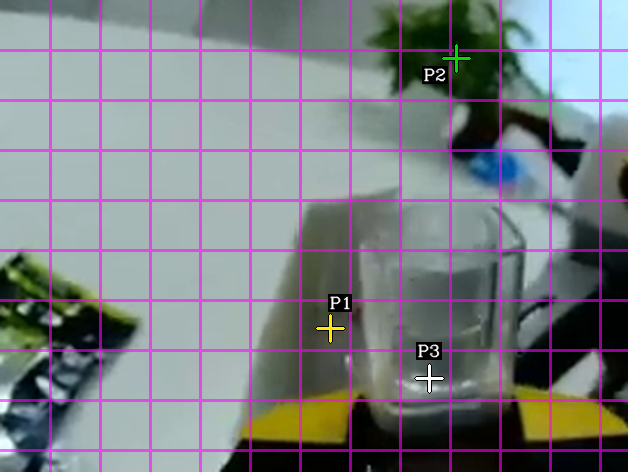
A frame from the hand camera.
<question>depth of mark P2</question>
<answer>Around 891 mm.</answer>
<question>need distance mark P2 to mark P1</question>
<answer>Best guess: 840 mm.</answer>
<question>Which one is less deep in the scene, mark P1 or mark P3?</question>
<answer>Mark P3 is closer.</answer>
